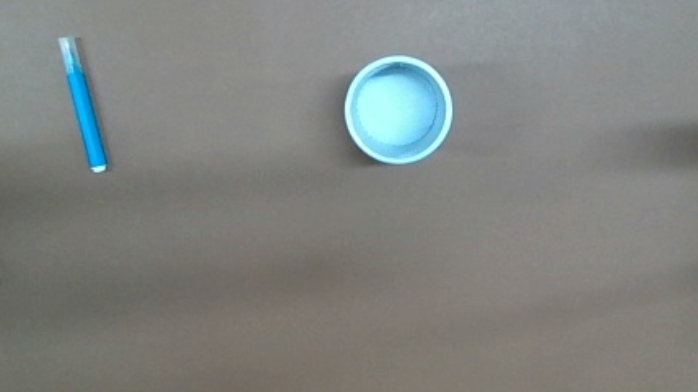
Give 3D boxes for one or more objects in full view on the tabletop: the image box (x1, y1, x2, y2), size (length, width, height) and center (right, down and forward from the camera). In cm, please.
1. light blue round bowl: [345, 55, 452, 164], [9.3, 9.2, 6.4], [4.6, -8.2, 59.1] cm

